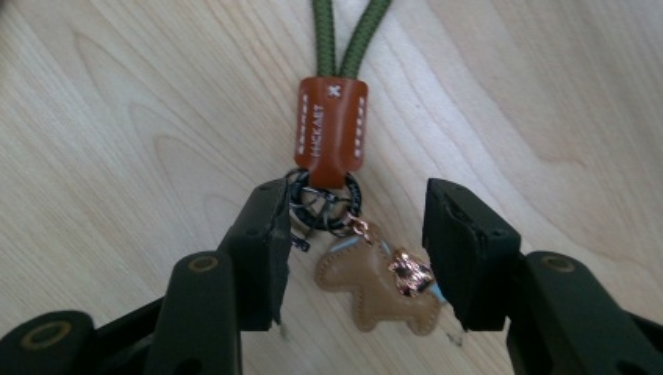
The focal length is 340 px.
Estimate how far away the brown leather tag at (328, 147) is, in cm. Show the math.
Real size ≈ 4.0 cm
Edges: (326, 188), (334, 76)
Size in pixels = √((334 − 326)² + (188 − 76)²) = 112 px
Depth = focal length × real size ÷ size in pixels = 340 × 4.0 ÷ 112 = 12.1 cm
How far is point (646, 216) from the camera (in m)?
0.140
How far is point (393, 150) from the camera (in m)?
0.134
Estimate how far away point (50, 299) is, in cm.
14.4
